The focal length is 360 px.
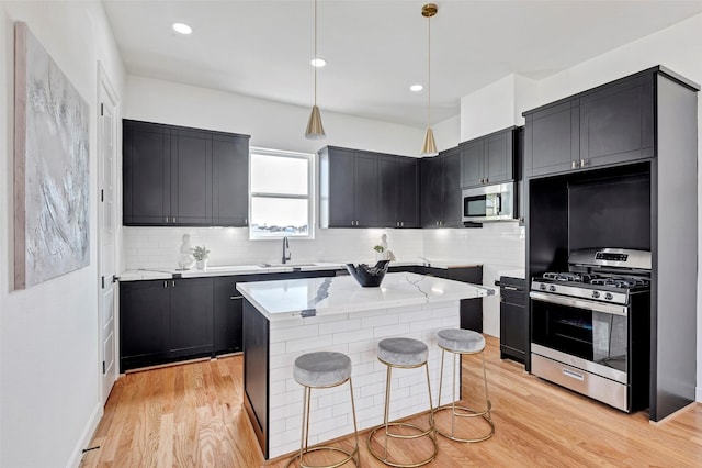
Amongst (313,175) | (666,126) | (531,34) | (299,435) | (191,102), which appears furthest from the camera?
(313,175)

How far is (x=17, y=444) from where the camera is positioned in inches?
53.4

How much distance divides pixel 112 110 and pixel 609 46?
4.78 meters

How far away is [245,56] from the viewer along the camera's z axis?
144 inches

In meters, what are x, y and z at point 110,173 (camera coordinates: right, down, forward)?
(-2.21, -0.56, 3.28)

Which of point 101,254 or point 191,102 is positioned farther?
point 191,102

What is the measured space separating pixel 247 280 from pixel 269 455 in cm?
223

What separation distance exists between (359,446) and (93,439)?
5.77 ft

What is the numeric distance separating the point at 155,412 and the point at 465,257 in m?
4.14

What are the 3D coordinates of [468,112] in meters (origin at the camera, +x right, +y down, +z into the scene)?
(1.55, -1.59, 4.70)

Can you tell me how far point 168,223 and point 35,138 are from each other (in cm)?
259

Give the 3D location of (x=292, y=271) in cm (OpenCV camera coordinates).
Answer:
(-72, 46, 438)

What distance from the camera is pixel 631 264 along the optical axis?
3.11 metres

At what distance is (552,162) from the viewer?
3.25 m

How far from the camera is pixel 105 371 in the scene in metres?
2.89

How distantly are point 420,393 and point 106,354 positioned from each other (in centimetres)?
258

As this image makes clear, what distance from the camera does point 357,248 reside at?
554 centimetres

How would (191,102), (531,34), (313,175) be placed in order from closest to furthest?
(531,34) → (191,102) → (313,175)

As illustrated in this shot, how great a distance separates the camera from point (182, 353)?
3756mm

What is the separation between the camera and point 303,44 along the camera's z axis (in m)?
3.45

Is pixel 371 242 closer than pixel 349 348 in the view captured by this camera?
No

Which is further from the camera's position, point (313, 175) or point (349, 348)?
point (313, 175)

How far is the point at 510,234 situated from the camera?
177 inches
